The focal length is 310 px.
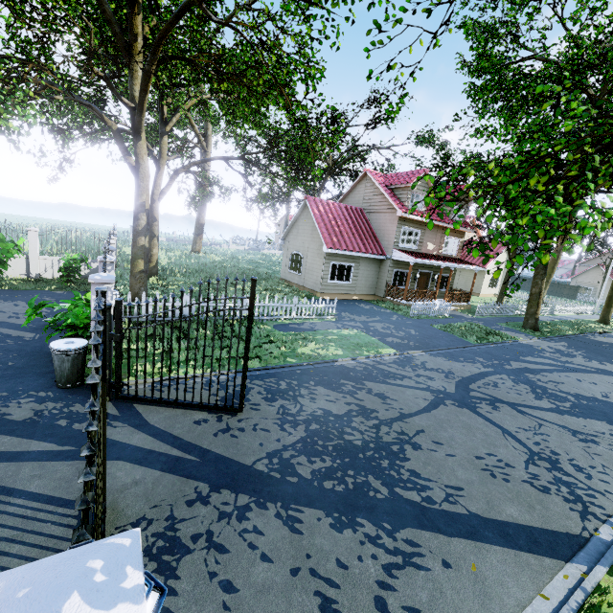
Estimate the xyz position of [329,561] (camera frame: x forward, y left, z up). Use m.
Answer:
(3.77, -0.28, -3.14)

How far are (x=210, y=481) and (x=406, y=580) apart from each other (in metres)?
2.93

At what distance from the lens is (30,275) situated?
609 inches

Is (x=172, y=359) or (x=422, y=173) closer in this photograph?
(x=172, y=359)

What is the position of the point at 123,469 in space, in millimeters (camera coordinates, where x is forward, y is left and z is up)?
(4695, 2810, -2502)

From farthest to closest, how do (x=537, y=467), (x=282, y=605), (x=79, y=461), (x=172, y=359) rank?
(x=172, y=359) > (x=537, y=467) > (x=79, y=461) > (x=282, y=605)

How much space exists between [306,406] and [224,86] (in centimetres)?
1310

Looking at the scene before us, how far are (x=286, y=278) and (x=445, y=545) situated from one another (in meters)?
21.2

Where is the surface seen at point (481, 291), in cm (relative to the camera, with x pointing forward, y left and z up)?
(3588, -2046, 174)

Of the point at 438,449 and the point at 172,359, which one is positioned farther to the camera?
the point at 172,359

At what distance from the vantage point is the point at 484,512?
15.9ft

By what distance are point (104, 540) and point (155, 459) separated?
14.7 ft

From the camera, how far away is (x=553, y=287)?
54.2 metres

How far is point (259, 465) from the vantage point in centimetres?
518

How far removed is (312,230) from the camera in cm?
2122

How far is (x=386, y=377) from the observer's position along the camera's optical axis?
954 centimetres

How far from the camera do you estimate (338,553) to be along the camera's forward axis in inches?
153

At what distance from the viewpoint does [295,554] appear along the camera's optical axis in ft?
12.5

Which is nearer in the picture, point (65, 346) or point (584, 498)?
point (584, 498)

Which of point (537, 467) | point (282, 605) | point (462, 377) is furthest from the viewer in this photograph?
point (462, 377)

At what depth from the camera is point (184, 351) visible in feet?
30.6

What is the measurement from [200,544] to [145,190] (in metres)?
12.6

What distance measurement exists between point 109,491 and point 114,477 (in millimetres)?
273
